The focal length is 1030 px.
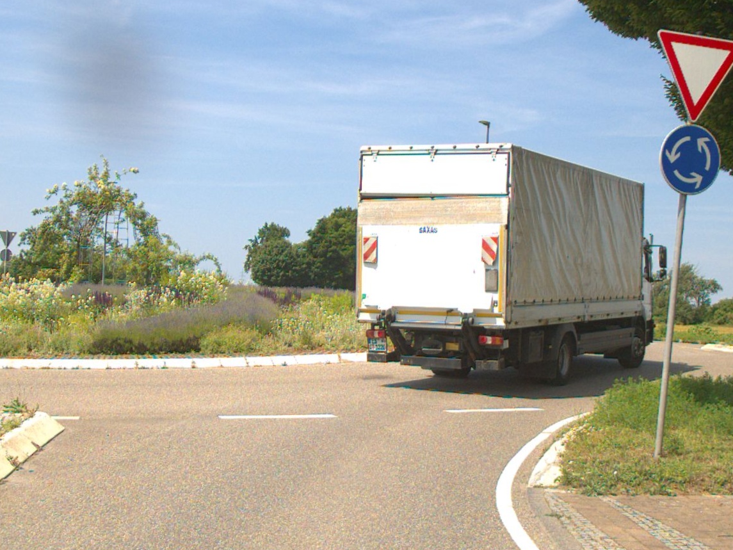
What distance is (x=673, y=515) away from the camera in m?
7.63

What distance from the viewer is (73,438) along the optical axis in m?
10.3

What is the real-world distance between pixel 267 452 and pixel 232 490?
1.76 m

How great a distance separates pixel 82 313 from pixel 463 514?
16.4 meters

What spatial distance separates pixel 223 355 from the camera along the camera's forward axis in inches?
768

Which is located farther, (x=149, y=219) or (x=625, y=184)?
(x=149, y=219)

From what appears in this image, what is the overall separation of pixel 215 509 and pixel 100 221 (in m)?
23.9

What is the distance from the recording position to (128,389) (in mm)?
15270

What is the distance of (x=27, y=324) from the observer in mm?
20334

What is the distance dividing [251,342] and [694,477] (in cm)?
1277

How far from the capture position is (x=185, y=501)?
7.39 meters

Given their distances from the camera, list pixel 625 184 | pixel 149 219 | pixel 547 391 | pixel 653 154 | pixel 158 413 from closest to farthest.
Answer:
pixel 653 154, pixel 158 413, pixel 547 391, pixel 625 184, pixel 149 219

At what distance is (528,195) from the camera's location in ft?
51.2

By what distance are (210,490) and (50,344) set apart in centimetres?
1251

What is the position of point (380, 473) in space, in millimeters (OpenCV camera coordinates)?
(121, 1633, 8919)

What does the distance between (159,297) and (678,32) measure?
1536cm

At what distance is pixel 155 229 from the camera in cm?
2896

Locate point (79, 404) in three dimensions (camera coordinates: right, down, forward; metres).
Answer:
(-3.71, 1.60, 13.15)

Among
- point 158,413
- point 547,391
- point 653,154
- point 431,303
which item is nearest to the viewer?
point 653,154

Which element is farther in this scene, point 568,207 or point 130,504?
point 568,207

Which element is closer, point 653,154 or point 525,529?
point 525,529

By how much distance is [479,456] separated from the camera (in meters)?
9.95

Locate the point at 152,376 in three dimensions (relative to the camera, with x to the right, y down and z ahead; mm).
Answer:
(-3590, 1619, 17114)
